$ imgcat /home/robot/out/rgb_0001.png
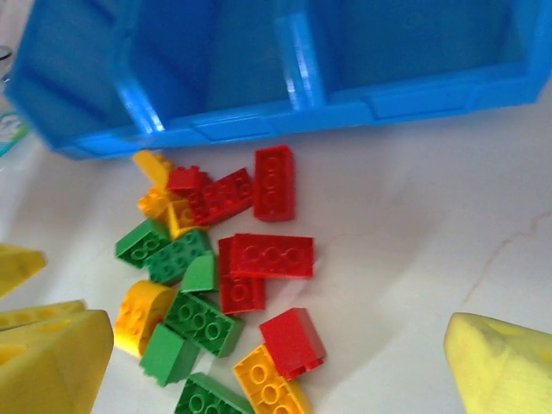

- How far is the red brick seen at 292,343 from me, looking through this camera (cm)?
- 24.2 cm.
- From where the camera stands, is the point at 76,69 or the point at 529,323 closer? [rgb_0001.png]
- The point at 529,323.
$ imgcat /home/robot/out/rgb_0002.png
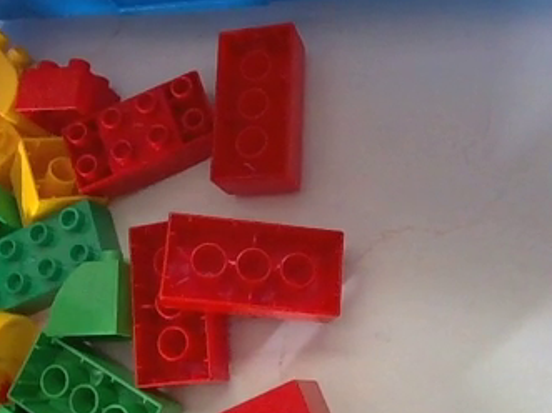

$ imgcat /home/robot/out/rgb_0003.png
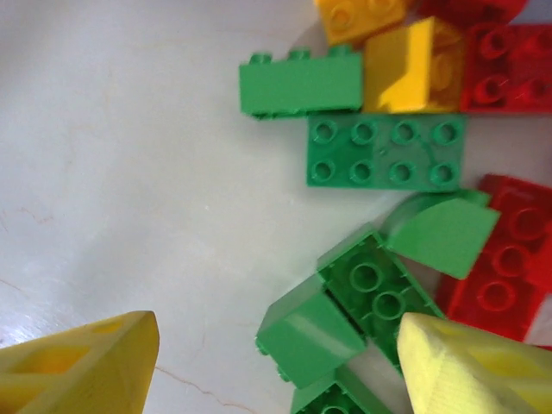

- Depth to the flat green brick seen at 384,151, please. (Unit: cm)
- 13.9 cm.
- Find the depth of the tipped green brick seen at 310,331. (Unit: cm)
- 14.6 cm.
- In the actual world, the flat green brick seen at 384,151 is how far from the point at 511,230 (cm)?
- 5.9 cm.
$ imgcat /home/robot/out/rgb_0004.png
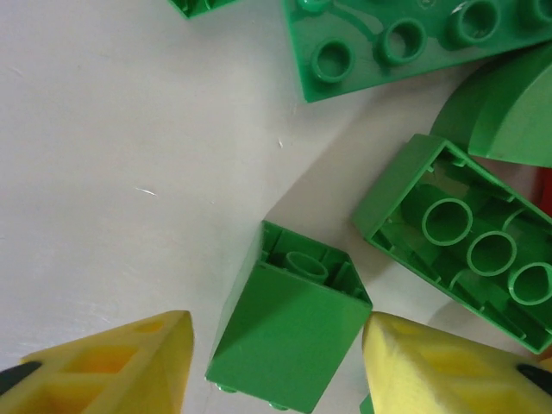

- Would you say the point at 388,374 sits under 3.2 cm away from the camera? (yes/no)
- No.
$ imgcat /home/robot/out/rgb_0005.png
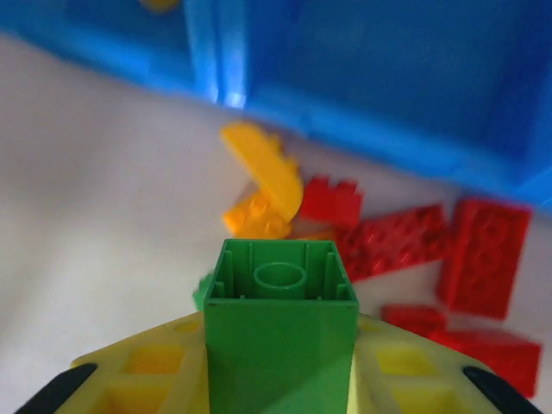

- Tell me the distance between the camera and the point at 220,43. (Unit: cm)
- 13.2 cm.
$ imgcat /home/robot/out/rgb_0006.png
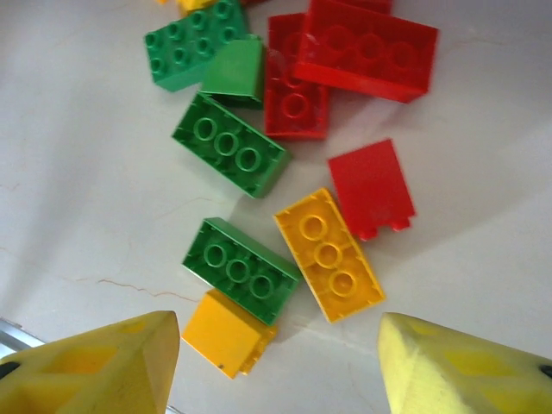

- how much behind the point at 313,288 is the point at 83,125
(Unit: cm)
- 7.0 cm.
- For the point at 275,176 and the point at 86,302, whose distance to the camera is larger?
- The point at 86,302.
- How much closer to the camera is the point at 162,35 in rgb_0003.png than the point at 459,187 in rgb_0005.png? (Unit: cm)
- 3.6 cm.
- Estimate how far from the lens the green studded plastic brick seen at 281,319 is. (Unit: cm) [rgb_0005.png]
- 6.9 cm.
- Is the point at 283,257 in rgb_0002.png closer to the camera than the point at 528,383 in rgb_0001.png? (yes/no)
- No.
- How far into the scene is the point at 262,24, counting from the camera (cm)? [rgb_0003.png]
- 16.0 cm.
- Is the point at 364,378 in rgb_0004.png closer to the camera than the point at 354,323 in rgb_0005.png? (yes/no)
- No.
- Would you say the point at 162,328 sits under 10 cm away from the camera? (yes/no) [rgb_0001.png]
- No.
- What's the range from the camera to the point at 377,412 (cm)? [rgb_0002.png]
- 23.7 cm.
